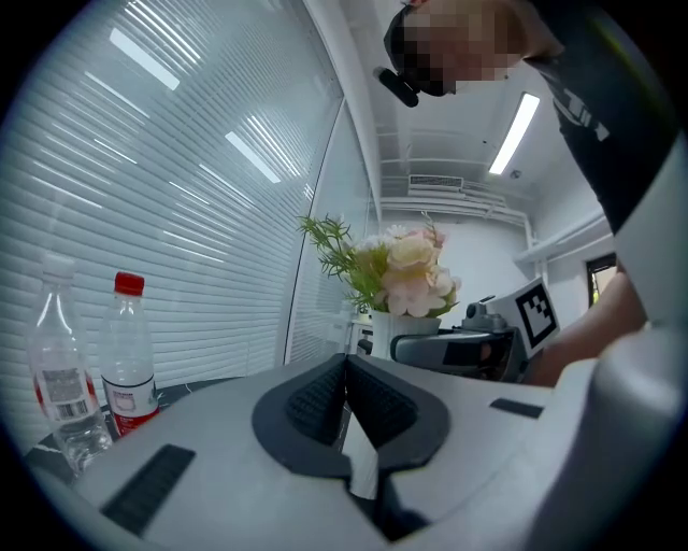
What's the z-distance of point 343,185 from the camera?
106.2cm.

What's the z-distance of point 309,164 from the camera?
64.8cm.

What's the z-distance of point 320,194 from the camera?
77.2cm.

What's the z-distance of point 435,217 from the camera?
278.2cm.

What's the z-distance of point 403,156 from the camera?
223.4cm.

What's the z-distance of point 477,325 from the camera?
15.1cm.

